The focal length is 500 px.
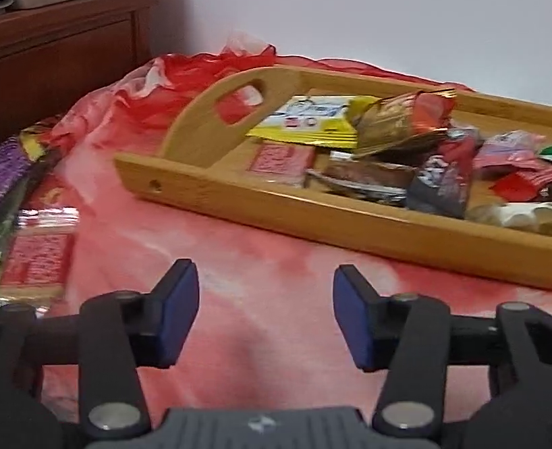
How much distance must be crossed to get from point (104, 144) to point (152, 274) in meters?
0.170

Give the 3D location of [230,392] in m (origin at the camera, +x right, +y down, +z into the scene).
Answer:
(-0.016, 0.062, 0.178)

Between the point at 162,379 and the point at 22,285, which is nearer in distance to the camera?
the point at 162,379

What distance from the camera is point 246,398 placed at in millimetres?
177

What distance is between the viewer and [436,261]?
0.766ft

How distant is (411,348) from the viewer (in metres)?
0.080

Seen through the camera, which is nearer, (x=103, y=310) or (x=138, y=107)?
(x=103, y=310)

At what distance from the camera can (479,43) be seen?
0.581m

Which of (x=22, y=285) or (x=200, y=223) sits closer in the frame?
(x=22, y=285)

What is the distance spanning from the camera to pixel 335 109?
13.65 inches

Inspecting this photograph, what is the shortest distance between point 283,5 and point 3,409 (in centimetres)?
67.1

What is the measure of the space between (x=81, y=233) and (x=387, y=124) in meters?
0.196

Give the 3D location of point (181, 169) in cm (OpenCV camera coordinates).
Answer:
(-5.1, -2.9, 27.0)

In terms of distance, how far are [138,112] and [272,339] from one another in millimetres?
292

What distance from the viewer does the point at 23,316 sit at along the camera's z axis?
84 millimetres

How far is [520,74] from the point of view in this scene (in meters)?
0.581

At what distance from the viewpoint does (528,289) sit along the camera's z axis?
0.219 meters
